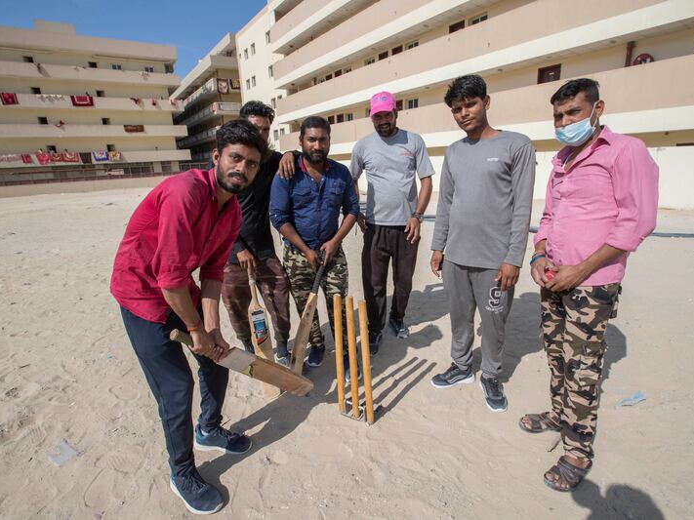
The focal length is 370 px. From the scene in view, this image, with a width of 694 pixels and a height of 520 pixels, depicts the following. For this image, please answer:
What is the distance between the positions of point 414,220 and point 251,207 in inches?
61.6

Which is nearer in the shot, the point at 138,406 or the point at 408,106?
the point at 138,406

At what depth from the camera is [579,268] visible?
2030mm

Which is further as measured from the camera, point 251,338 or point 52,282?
point 52,282

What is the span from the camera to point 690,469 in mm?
2293

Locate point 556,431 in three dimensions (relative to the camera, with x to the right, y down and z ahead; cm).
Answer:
(151, 123, 266)

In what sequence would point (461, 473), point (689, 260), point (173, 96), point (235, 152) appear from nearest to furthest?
point (235, 152) → point (461, 473) → point (689, 260) → point (173, 96)

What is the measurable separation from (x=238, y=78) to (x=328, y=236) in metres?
43.5

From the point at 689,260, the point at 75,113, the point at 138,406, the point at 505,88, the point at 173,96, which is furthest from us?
the point at 173,96

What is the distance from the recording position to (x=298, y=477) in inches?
93.4

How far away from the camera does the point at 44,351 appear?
13.1ft

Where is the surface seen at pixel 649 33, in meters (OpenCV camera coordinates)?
(9.28, -6.95, 11.38)

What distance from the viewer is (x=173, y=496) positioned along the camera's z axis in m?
2.27

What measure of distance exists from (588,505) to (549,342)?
0.93 meters

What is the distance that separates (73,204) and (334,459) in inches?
877

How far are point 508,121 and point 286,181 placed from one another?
14.0 metres

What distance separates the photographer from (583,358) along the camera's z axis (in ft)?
7.06

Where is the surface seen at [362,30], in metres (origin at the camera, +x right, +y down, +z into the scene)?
(0.86, -12.89, 20.57)

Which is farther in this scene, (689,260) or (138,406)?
(689,260)

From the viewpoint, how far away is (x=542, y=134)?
13.6 meters

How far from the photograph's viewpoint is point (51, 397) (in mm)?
3201

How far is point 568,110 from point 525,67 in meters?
15.5

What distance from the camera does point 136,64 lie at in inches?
1425
